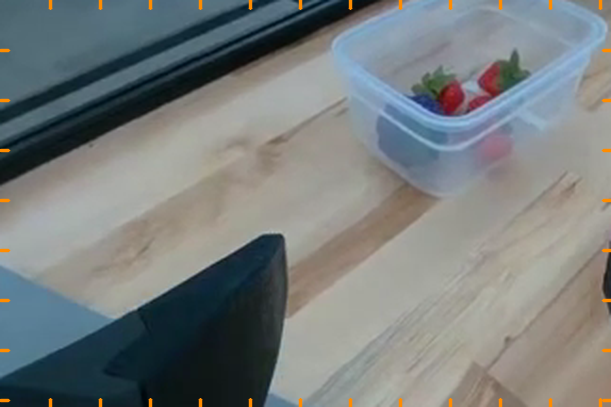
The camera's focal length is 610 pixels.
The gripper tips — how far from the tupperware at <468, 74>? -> 41.8 centimeters
